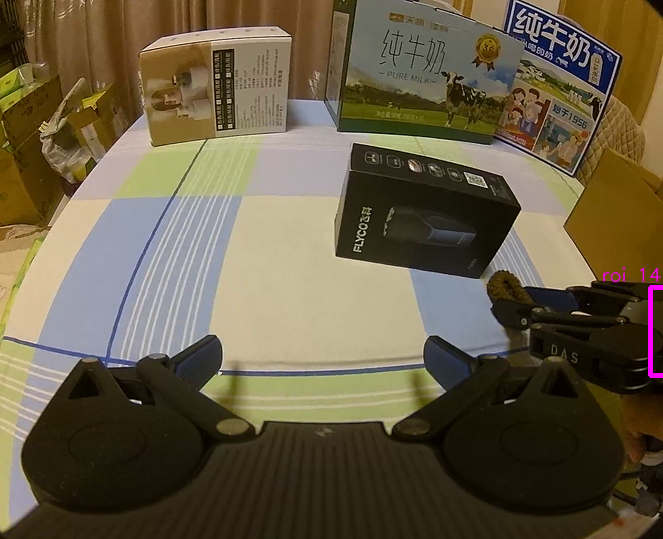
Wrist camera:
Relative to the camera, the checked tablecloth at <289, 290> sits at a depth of 8.7 inches.
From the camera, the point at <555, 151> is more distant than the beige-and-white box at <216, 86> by 4.7 inches.
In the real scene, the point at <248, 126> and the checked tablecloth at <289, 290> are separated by 10.0 inches, point to point.
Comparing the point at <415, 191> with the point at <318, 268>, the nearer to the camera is the point at <415, 191>.
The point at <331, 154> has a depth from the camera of 14.0 inches.
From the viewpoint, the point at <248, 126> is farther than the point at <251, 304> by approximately 6.1 inches.
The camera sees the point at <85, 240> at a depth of 9.0 inches.
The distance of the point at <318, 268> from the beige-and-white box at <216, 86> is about 10.2 inches.
